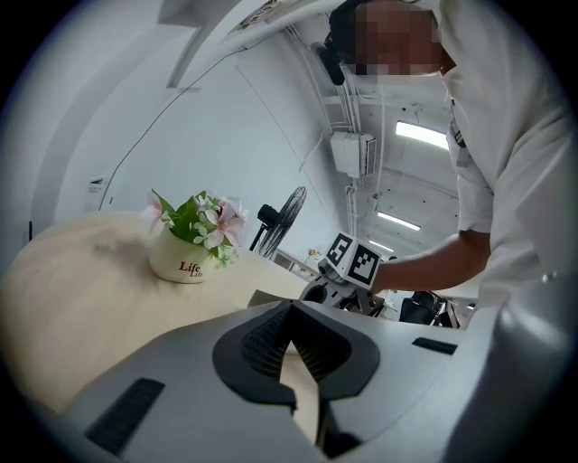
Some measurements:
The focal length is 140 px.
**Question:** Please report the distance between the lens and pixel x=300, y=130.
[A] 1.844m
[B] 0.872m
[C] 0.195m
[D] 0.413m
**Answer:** [A]

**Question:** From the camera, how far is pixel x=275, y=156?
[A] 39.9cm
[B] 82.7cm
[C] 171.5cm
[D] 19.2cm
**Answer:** [C]

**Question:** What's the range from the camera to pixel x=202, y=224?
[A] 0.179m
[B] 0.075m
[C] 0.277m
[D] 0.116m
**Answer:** [A]

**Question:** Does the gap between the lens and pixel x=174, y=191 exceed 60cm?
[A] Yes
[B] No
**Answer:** [A]

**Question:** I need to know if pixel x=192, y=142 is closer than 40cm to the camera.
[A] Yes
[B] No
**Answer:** [B]

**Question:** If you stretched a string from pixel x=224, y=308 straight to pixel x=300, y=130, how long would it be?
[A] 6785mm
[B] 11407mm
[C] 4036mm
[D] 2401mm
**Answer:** [D]

